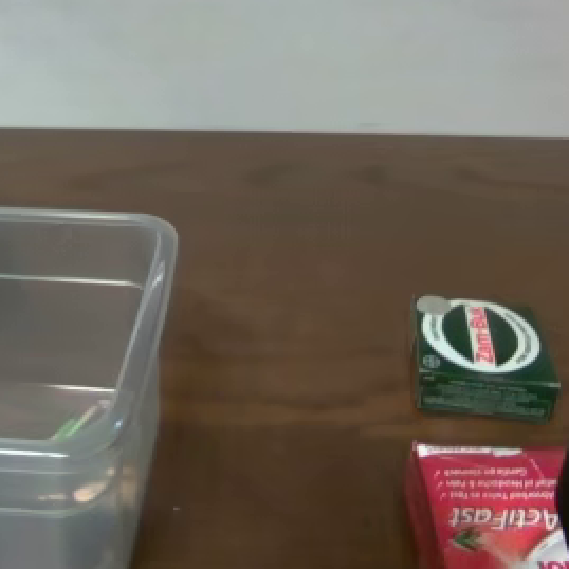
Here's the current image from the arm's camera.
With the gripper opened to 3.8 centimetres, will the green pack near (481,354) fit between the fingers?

No

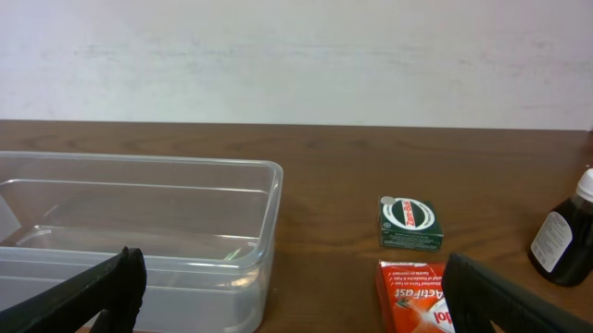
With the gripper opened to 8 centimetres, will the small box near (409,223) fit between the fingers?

Yes

